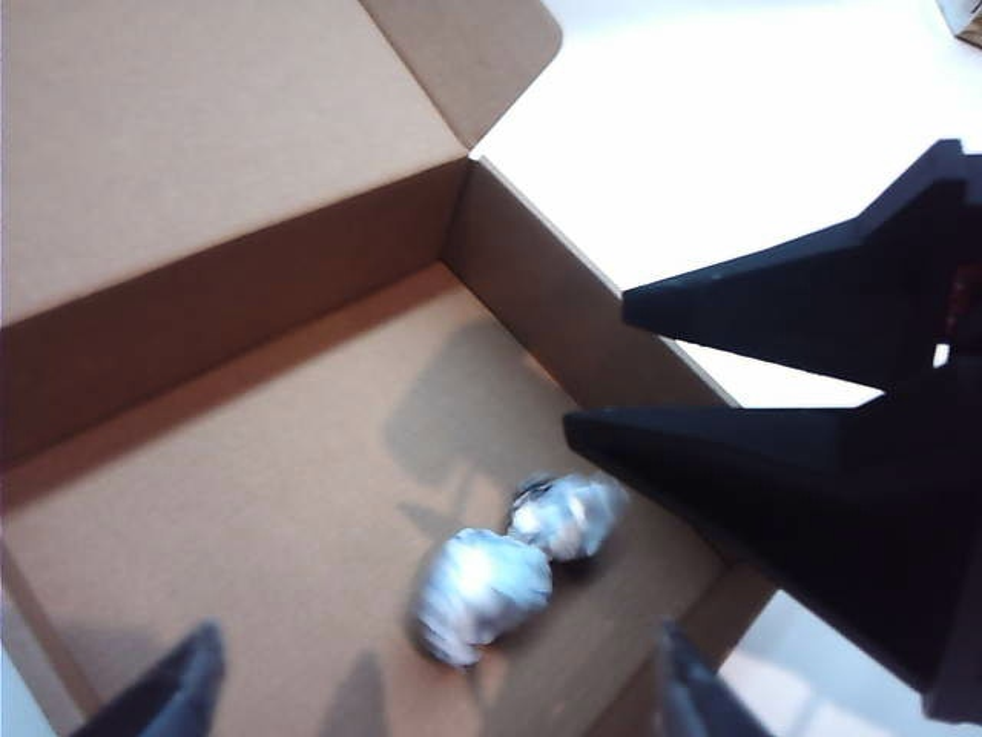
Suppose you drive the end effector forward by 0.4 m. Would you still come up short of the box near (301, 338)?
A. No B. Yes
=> A.
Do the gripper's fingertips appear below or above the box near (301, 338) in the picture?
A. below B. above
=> A.
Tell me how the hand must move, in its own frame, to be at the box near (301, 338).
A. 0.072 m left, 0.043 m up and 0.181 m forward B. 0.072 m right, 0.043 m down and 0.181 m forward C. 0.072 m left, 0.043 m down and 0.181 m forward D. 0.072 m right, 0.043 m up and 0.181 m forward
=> C.
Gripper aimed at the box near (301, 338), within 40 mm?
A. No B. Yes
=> A.
